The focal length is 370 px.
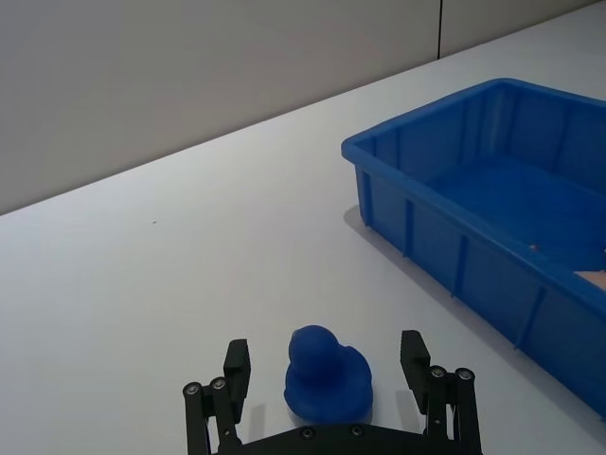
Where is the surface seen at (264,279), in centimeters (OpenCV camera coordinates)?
(-2.9, 3.9, 29.2)

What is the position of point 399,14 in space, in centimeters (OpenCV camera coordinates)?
(14.5, -32.1, 55.3)

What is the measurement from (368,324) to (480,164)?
21.5cm

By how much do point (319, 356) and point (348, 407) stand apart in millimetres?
31

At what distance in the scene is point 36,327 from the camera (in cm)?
28.4

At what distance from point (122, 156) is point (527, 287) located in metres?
0.454

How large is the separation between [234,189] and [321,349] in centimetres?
24.1

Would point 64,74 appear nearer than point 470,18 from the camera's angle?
Yes

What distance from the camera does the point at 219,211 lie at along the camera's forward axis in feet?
1.190

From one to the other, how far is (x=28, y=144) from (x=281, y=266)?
1.069ft

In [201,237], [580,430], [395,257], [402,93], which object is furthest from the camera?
[402,93]

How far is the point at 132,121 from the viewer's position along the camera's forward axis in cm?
44.6

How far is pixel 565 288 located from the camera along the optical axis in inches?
6.43

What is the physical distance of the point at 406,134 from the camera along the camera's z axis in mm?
306

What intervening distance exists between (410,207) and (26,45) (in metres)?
0.393

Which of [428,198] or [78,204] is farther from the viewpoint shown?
[78,204]

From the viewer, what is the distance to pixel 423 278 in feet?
0.885

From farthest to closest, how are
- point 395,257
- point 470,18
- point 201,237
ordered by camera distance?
point 470,18 → point 201,237 → point 395,257

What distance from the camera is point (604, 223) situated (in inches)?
11.18

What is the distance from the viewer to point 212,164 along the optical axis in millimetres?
433

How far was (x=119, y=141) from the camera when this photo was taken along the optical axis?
1.484ft

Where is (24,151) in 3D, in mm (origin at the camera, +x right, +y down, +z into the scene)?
(-306, -86, 406)

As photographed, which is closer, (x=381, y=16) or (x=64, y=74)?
(x=64, y=74)
